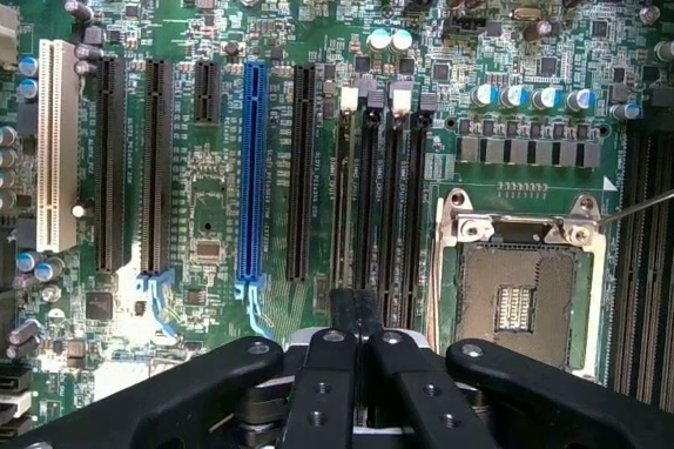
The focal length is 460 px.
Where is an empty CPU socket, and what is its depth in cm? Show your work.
Position in the image: (521, 296)
Edge pixels: (459, 298), (569, 307)
Size in the image = √((569 - 459)² + (307 - 298)²) = 110 px
Real size ≈ 4.9 cm
Distance = focal length × real size / size in the image = 460 × 4.9 / 110 = 20.5 cm
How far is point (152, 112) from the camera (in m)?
0.187
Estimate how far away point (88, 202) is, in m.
0.192
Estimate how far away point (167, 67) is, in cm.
18.8
